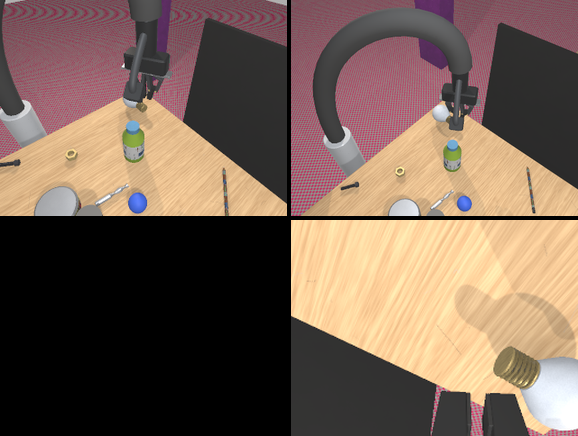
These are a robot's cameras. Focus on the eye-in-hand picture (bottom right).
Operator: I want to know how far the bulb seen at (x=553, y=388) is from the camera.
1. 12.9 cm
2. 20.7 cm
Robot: 2. 20.7 cm
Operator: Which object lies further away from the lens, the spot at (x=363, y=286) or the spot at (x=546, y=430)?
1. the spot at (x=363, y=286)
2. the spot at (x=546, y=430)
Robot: 2. the spot at (x=546, y=430)
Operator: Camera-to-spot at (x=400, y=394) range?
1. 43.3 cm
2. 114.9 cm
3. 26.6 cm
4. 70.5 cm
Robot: 4. 70.5 cm
